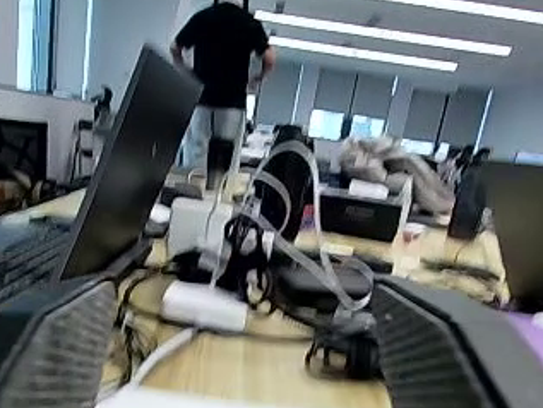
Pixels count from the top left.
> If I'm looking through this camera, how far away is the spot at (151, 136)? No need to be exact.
around 21 in
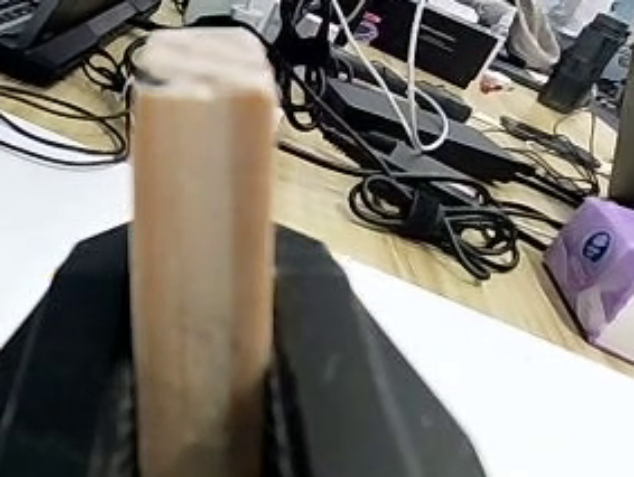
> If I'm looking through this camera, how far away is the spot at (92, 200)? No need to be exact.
around 13 in
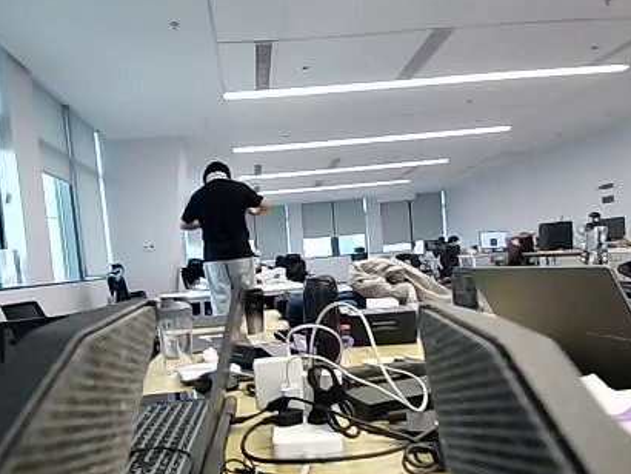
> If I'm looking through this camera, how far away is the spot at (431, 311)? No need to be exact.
around 4 in
